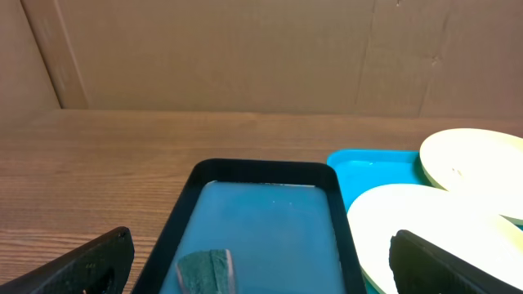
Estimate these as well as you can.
From the wrist camera, does the green sponge at (204, 268) show up left or right of the gripper? -> left
From the camera's perspective on the wrist, up or down to point at the green sponge at (204, 268)? -> down
